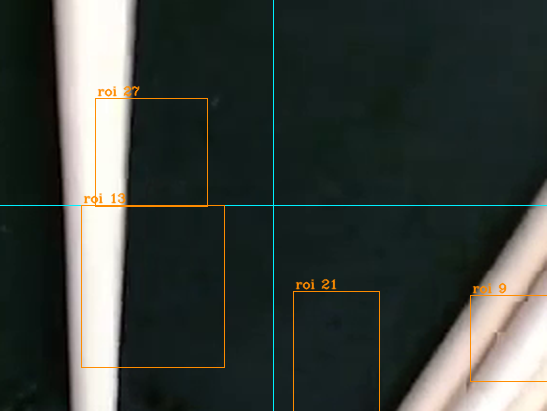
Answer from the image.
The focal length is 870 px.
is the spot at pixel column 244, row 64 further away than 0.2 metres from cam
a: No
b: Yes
a: No
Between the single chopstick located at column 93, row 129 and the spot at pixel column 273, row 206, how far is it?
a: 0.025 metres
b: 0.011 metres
a: 0.025 metres
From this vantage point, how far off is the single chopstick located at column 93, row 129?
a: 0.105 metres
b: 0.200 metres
a: 0.105 metres
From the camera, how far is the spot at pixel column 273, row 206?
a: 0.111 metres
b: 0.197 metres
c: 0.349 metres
a: 0.111 metres
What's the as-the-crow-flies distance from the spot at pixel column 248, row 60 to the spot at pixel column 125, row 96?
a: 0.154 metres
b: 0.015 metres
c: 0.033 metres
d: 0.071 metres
b: 0.015 metres
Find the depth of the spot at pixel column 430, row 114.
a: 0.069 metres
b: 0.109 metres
b: 0.109 metres
